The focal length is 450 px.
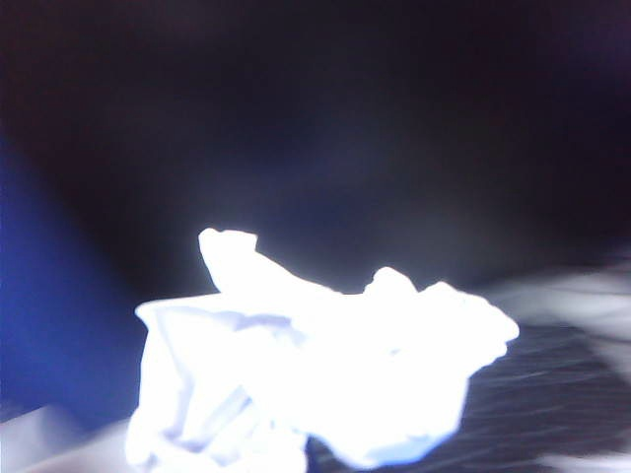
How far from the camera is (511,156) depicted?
363 millimetres

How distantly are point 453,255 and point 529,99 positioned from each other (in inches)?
5.59

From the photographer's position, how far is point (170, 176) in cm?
31.0

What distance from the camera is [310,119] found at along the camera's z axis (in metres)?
0.31

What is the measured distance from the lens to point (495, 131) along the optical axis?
1.145 feet

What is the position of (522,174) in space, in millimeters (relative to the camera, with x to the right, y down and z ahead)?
(165, -52, 375)

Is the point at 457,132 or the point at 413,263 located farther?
the point at 413,263

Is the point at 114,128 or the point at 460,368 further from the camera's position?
the point at 114,128

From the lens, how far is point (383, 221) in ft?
1.20

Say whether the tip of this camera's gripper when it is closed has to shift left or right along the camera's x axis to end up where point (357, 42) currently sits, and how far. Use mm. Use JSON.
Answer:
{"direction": "right", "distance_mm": 31}

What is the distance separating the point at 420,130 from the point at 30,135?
261 mm

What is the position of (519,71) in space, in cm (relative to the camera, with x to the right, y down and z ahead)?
(14.3, -12.2, 32.9)

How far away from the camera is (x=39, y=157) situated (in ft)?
0.94

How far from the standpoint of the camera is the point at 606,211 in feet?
1.37

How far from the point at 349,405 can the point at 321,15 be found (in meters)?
0.26

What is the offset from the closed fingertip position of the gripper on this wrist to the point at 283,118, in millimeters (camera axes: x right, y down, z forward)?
(-18, -119, 211)

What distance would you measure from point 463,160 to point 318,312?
0.29 metres

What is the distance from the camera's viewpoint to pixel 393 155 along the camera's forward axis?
0.34 meters

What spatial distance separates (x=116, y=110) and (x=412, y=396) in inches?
10.51

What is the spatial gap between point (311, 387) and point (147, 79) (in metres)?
0.25

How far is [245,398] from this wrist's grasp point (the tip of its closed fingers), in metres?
0.01

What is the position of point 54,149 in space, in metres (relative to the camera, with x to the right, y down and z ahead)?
(-0.171, -0.056, 0.286)

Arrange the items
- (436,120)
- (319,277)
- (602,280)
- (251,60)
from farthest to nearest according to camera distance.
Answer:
(602,280) → (319,277) → (436,120) → (251,60)

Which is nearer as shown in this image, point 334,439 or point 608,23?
point 334,439

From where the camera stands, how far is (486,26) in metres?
0.31

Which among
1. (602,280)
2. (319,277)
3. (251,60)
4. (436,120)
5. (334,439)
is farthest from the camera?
(602,280)
